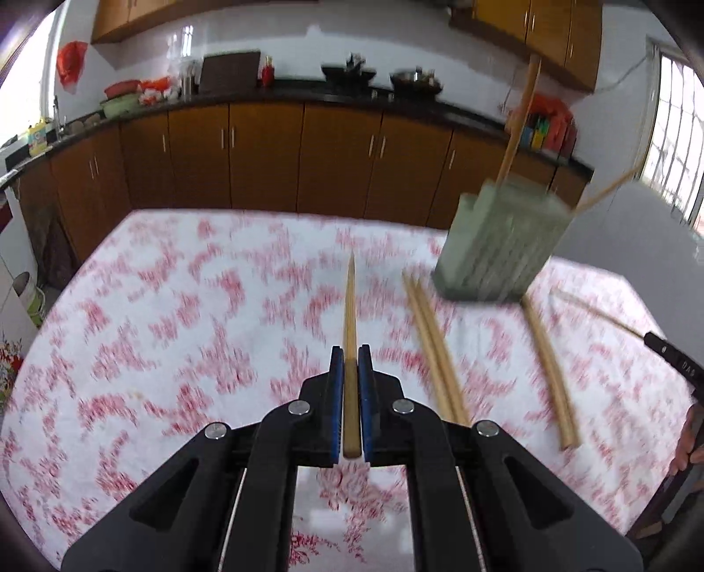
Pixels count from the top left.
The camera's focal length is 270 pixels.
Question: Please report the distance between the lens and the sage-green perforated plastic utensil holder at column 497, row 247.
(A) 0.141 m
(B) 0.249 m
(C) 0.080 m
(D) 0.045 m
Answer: (B)

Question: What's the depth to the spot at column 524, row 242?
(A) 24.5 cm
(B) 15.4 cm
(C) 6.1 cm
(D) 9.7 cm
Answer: (A)

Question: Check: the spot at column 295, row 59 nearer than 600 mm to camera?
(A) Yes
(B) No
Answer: (B)

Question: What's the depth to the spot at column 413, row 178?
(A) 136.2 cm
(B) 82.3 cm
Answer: (A)

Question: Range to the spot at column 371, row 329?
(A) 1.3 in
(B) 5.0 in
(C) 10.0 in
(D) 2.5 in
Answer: (C)

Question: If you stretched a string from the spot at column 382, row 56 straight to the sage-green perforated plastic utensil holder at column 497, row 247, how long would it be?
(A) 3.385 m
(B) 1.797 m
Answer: (B)

